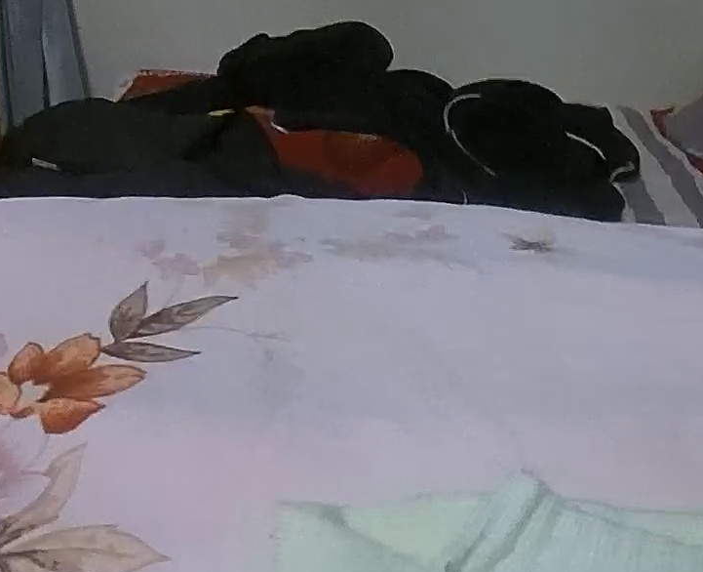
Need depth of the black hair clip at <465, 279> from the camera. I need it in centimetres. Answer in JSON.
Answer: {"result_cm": null}
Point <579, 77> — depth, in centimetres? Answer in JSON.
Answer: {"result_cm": 167.0}
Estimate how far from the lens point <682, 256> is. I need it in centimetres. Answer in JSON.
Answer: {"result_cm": 32.3}
